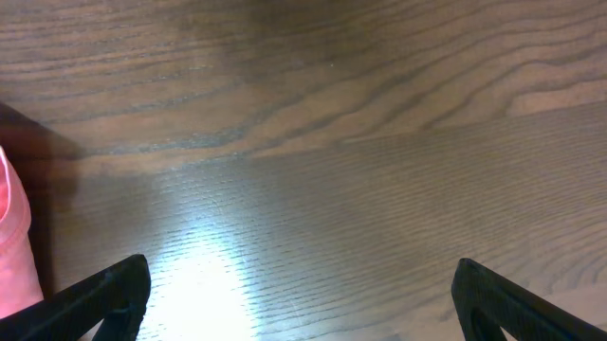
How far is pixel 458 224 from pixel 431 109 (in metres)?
0.105

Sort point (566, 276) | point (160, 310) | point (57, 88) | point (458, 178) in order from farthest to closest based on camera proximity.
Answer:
point (566, 276)
point (458, 178)
point (160, 310)
point (57, 88)

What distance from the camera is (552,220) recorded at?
0.939 ft

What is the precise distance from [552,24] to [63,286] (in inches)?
17.42

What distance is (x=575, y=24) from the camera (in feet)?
0.851

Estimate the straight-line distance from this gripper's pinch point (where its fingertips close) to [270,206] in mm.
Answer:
150

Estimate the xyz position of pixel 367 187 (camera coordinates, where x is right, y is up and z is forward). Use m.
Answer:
(0.055, -0.015, 0.253)

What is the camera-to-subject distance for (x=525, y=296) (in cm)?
6.9

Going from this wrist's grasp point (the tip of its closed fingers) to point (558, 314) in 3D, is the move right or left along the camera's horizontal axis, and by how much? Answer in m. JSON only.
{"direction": "right", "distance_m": 0.053}

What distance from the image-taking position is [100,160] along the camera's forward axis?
0.219 meters

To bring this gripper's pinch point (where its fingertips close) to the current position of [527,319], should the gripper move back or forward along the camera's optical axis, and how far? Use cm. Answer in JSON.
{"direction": "back", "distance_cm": 2.9}

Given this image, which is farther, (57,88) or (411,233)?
(411,233)

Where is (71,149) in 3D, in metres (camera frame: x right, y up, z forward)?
(-0.161, 0.014, 0.215)

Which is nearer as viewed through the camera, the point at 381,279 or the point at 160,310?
the point at 160,310

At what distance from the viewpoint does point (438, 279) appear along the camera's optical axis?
277 millimetres

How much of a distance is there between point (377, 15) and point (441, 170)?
13.6 cm

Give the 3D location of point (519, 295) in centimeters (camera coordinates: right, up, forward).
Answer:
(5.0, -2.9, 7.0)

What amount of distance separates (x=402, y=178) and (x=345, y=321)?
0.134m

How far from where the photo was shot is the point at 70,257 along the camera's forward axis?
0.225 m

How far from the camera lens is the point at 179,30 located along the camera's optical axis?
0.214 metres

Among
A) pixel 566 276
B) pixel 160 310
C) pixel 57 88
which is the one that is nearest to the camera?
pixel 57 88

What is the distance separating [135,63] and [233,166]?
0.098 metres

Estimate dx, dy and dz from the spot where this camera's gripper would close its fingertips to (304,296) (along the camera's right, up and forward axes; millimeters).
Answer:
(4, -72, 163)

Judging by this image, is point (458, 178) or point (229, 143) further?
point (458, 178)

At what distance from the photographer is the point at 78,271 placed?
227 millimetres

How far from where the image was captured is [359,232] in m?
0.257

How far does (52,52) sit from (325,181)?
0.210m
